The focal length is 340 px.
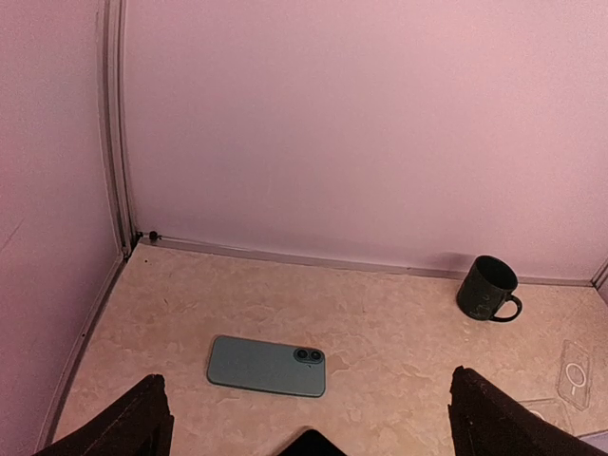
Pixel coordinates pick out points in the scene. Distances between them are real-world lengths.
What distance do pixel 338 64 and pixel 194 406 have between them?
0.47 m

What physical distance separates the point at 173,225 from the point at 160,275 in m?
0.11

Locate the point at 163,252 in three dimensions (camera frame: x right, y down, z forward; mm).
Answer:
(-239, 40, 535)

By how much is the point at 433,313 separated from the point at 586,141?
1.499 ft

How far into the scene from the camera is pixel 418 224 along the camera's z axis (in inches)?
22.90

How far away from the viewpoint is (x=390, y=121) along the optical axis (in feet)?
1.54

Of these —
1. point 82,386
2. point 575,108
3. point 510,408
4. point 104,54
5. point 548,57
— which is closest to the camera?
point 510,408

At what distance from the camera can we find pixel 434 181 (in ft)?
1.74

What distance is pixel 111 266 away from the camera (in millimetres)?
529

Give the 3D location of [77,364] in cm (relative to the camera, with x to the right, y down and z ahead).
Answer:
(-30.2, 18.0, 34.9)

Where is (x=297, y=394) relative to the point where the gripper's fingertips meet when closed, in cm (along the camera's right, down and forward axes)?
(-1.0, 15.0, 28.0)

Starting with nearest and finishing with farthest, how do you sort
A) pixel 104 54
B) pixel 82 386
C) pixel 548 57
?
1. pixel 82 386
2. pixel 104 54
3. pixel 548 57

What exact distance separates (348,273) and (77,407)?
0.46 metres

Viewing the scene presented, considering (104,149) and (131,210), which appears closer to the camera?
(104,149)

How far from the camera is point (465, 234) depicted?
0.60 m

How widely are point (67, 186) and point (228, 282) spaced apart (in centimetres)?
28.0

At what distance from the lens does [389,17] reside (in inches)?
14.93

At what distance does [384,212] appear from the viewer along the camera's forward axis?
56.4 centimetres

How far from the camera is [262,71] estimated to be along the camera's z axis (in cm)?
42.3

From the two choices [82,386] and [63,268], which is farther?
[63,268]

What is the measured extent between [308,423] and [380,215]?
356mm

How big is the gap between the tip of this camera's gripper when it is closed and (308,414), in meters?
0.31

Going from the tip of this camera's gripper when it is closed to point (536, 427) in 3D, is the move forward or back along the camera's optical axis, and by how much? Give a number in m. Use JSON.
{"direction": "back", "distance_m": 0.039}

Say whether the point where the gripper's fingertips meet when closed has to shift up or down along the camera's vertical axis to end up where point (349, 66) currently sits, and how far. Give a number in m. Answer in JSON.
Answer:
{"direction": "up", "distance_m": 0.272}

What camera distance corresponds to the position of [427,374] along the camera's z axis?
426 millimetres

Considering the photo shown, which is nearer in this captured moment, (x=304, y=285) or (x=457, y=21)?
(x=457, y=21)

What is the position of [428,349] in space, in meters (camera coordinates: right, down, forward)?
(0.188, 0.183, 0.464)
